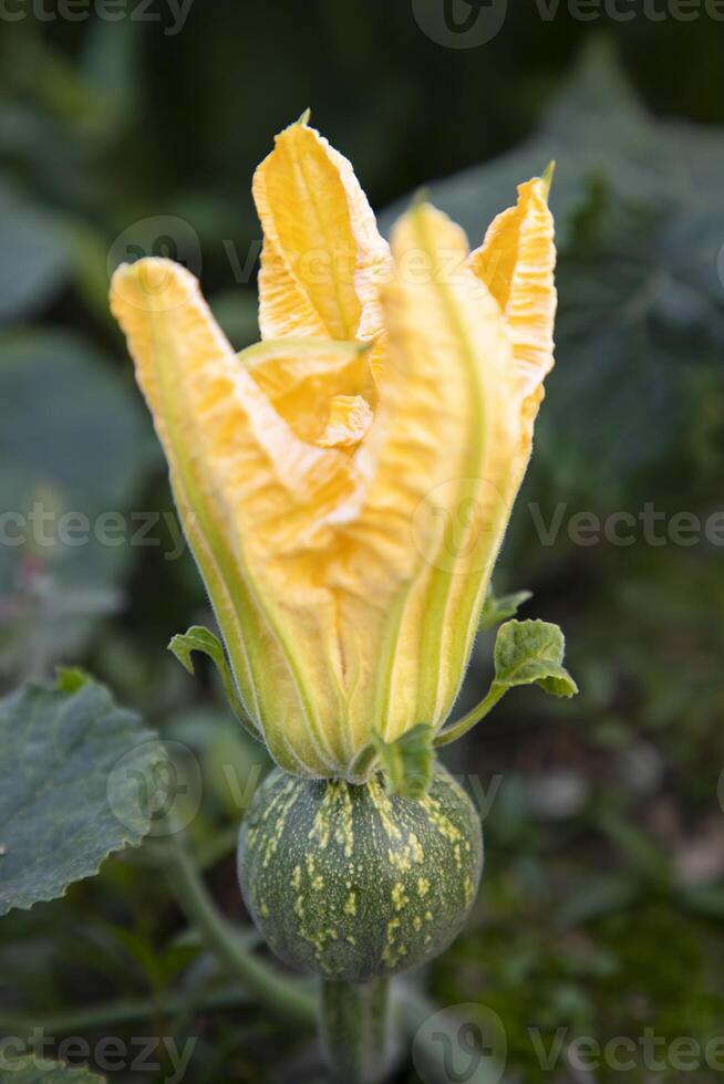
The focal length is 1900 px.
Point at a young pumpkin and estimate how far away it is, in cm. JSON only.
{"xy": [360, 873], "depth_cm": 35.0}
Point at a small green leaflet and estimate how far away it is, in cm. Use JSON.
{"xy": [519, 668], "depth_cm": 34.4}
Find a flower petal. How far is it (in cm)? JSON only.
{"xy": [428, 483], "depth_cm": 31.4}
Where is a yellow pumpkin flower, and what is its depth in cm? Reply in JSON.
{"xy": [350, 446], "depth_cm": 35.1}
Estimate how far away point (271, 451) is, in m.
0.318
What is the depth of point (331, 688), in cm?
33.7
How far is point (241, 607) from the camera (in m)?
0.335
